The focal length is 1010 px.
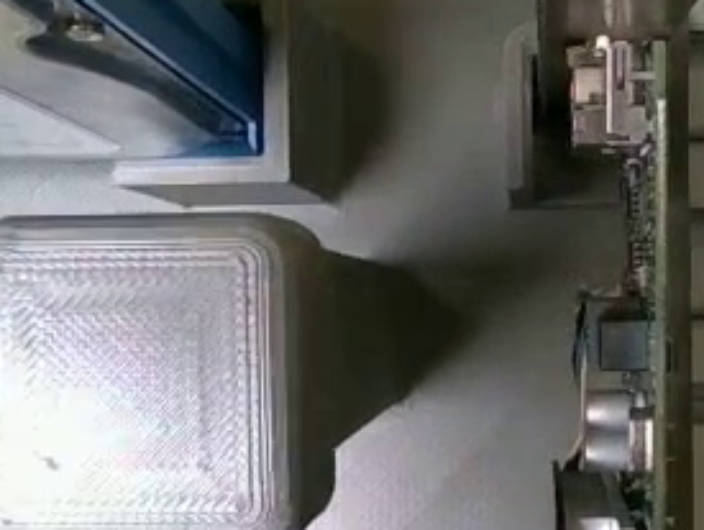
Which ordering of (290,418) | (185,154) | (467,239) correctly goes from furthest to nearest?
(467,239), (185,154), (290,418)

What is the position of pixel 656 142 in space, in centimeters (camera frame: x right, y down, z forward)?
(4.2, -1.7, 13.6)

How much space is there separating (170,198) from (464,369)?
0.072 metres

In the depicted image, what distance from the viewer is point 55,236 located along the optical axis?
8.9cm

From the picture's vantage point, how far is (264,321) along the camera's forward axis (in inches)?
3.40

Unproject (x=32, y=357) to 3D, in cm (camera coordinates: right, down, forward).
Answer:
(-2.6, 0.8, 8.9)

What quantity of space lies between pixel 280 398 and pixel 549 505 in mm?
148

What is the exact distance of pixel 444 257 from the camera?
22.6cm

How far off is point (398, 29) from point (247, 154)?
5.5cm

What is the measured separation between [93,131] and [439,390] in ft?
0.291

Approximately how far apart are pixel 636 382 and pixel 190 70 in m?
0.085

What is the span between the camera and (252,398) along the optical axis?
0.281 feet

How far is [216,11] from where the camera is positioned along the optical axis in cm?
17.8

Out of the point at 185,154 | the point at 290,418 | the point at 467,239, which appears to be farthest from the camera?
the point at 467,239

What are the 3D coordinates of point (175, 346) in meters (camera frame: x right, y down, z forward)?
(-0.014, 0.007, 0.086)

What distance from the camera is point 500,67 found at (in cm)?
22.6

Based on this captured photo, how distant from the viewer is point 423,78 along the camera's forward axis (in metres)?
0.229

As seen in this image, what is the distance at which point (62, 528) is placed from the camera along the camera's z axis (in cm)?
8.9

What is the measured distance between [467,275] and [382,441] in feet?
0.137

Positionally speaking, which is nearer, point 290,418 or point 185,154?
point 290,418

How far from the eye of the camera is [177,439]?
0.283 feet

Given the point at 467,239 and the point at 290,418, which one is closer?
the point at 290,418
